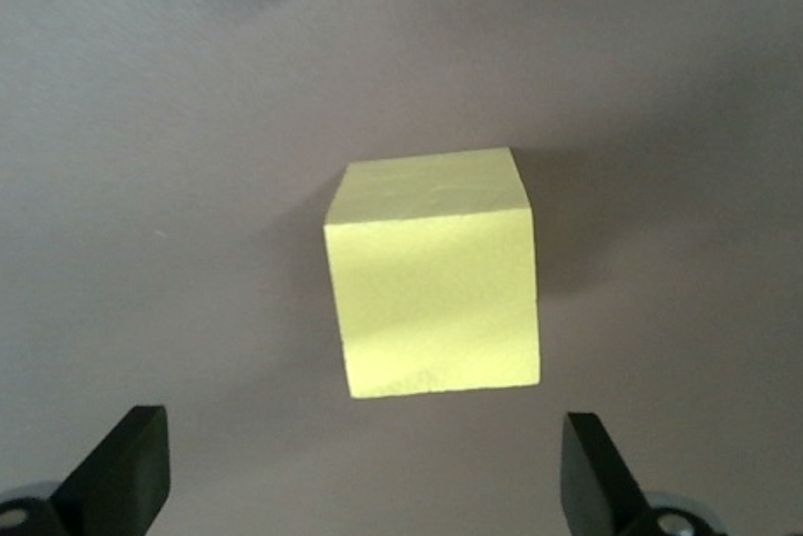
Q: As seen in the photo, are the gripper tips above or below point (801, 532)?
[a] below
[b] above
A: b
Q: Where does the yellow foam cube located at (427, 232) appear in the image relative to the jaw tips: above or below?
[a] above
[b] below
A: a
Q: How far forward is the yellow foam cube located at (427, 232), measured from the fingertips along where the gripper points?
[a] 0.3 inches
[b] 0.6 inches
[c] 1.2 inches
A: c
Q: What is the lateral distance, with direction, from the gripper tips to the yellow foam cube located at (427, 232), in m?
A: Right 0.016 metres.
